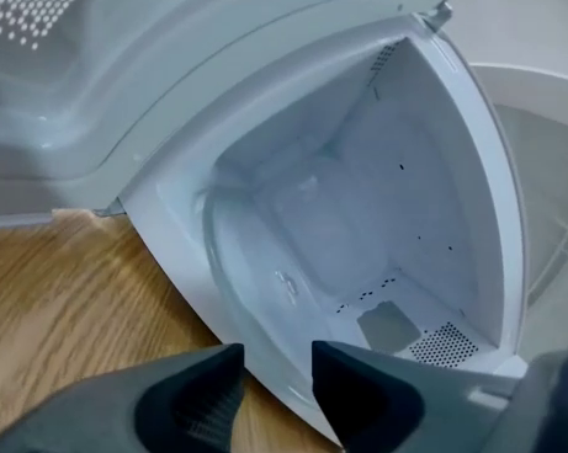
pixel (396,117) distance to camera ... 13.6 centimetres
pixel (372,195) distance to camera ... 28.2 centimetres
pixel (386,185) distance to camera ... 23.4 centimetres
